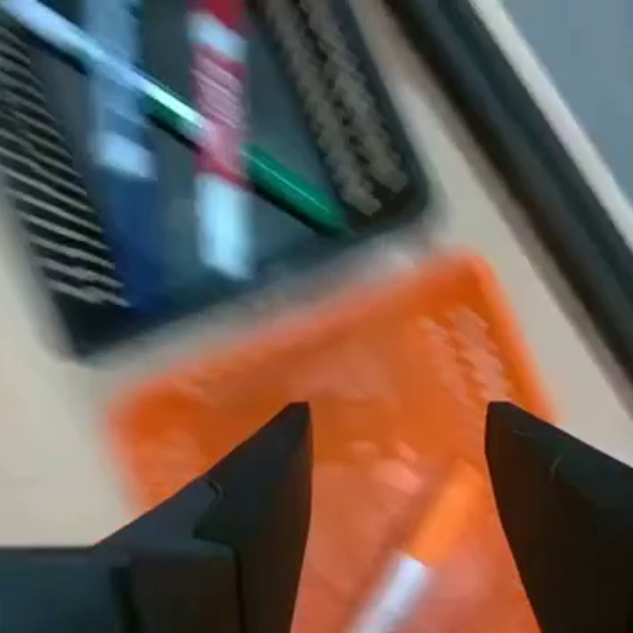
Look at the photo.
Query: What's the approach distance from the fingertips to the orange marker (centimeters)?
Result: Estimated 7.0 centimetres.
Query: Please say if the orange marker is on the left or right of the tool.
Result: Right, that's it.
